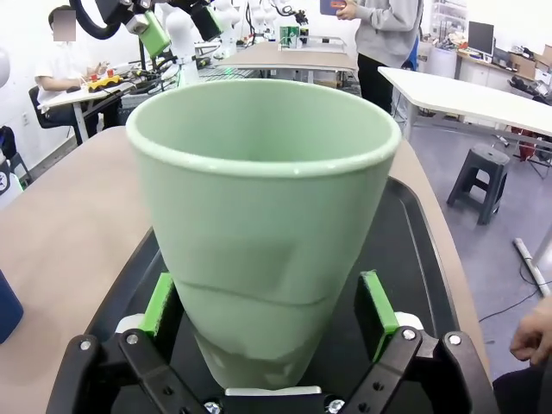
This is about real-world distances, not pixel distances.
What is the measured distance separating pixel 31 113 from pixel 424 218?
321.7 centimetres

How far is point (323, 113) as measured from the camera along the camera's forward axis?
12.0 cm

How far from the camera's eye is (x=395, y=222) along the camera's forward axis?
31.0 cm

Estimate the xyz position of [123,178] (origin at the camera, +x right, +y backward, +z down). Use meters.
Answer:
(-0.215, -0.399, -0.051)

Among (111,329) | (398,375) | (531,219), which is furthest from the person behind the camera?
(531,219)

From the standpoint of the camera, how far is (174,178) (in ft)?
0.201

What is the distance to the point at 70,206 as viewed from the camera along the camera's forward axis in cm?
34.5

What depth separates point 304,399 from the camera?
75 mm

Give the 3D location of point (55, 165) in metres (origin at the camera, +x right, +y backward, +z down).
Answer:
(-0.393, -0.450, -0.088)

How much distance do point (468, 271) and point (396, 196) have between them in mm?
1424

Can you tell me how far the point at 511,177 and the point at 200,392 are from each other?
10.204ft

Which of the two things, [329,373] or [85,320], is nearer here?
[329,373]

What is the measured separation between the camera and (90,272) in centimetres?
25.5

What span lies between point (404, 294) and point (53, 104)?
6.378 ft

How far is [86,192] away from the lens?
37.2 centimetres

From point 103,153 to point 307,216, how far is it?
521mm

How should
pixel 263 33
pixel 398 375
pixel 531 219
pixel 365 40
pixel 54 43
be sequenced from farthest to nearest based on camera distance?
pixel 263 33
pixel 531 219
pixel 54 43
pixel 365 40
pixel 398 375

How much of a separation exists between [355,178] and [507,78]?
12.903ft

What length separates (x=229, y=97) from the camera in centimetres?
12.0

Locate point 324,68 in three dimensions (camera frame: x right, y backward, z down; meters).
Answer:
(0.195, -1.166, -0.597)

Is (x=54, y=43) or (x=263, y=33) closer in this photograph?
(x=54, y=43)

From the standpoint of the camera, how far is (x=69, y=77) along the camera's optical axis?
5.733ft
